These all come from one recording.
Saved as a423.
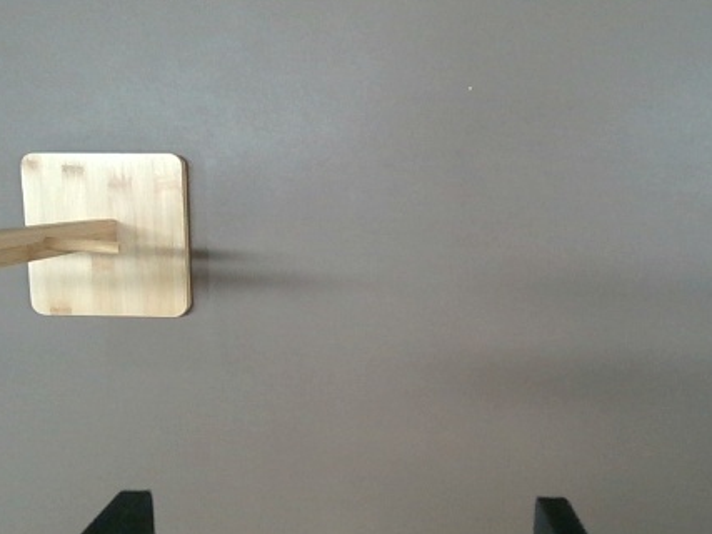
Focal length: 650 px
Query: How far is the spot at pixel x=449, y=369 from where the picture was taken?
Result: 25.4 inches
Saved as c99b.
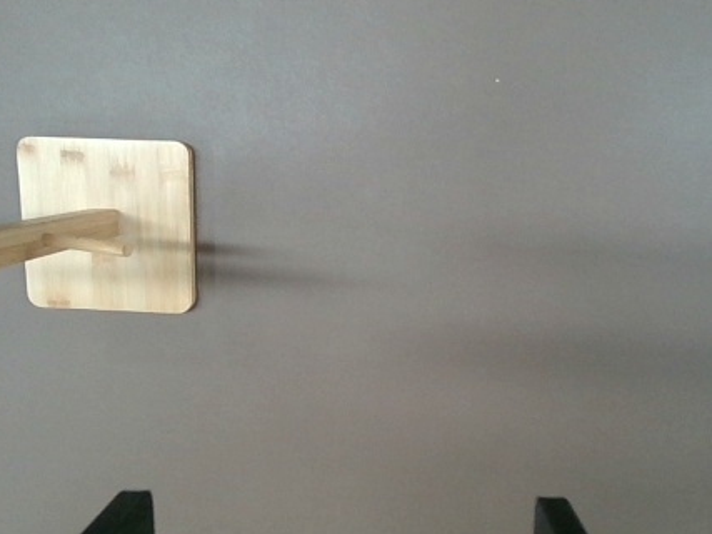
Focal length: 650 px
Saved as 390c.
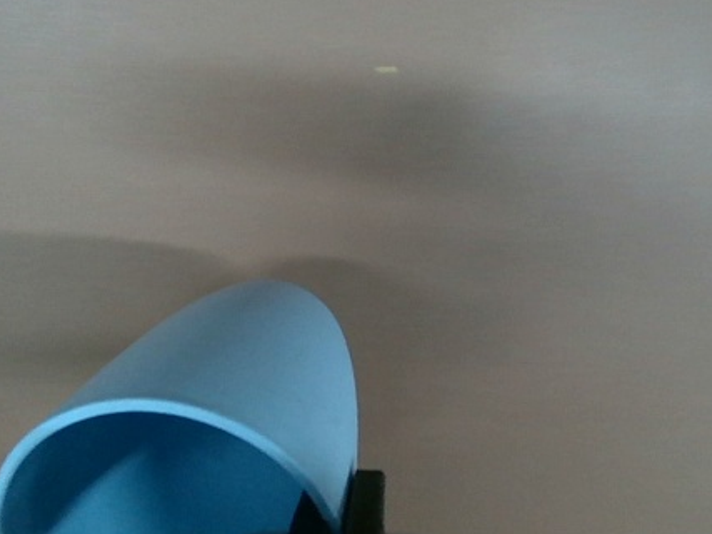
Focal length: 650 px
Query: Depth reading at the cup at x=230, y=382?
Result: 5.4 inches
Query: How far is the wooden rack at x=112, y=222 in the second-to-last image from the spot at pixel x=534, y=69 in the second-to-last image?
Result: 15.8 inches
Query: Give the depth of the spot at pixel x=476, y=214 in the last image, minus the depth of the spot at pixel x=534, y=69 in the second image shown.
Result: -11.7 inches
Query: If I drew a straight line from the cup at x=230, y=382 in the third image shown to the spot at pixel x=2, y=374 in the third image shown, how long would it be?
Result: 6.2 inches
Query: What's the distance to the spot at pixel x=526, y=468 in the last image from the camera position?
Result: 12.7 inches
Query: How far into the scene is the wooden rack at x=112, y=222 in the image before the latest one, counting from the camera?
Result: 23.4 inches
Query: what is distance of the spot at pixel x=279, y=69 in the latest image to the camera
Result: 9.4 inches
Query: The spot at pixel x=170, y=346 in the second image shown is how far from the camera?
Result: 25.0 inches
